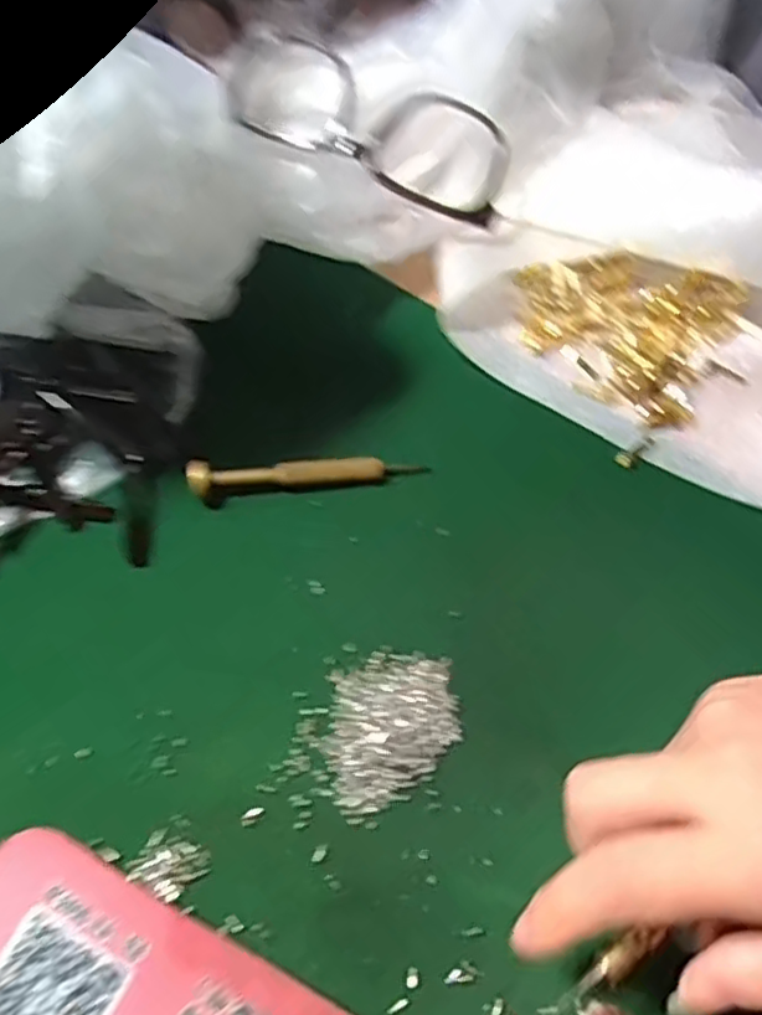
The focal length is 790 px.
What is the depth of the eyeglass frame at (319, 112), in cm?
35.4
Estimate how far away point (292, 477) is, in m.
0.310
